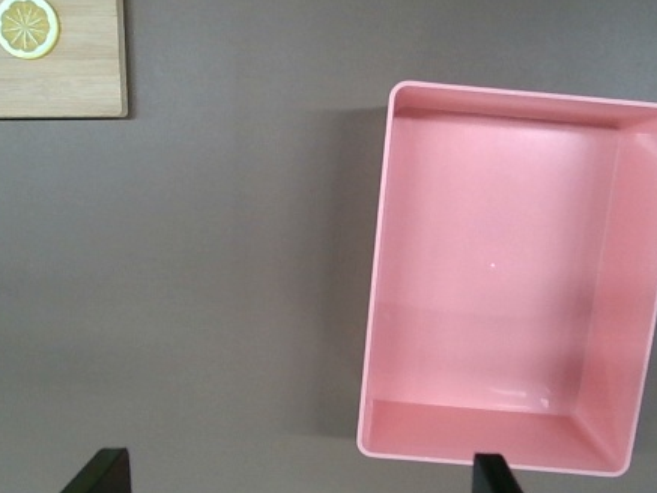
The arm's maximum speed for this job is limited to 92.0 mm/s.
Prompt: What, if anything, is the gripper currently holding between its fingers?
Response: Nothing; the gripper is empty.

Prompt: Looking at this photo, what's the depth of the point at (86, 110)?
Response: 56.1 centimetres

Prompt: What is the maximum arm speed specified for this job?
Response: 92.0 mm/s

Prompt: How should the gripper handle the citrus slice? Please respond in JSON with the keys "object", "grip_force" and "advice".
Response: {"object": "citrus slice", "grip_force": "low", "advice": "Grasp it gently by the rind edges and avoid squeezing the flesh."}

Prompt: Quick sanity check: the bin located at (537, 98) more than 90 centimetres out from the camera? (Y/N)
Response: N

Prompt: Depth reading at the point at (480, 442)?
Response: 53.9 centimetres

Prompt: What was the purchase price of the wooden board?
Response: The photo cannot show its price.

